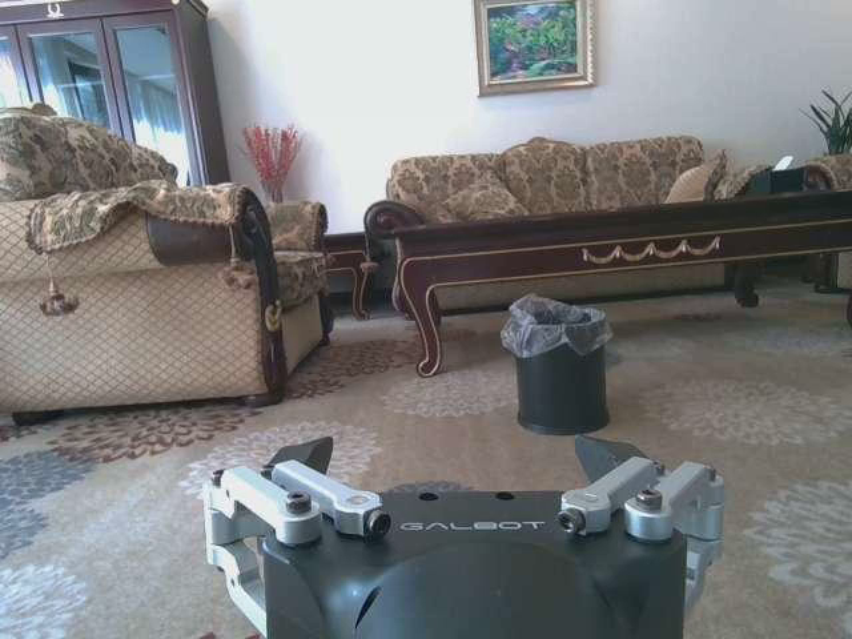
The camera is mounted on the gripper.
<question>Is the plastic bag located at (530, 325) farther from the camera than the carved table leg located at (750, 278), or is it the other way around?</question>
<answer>That's the carved table leg.</answer>
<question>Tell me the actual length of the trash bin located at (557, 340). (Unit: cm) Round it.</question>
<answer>33 centimeters, roughly.</answer>
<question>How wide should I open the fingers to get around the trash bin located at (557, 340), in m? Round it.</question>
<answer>About 0.20 meters across.</answer>
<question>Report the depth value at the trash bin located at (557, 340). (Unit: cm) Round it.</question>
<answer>It's 118 centimeters away.</answer>
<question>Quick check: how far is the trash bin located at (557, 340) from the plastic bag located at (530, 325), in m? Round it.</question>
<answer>About 0.08 meters, straight-line.</answer>
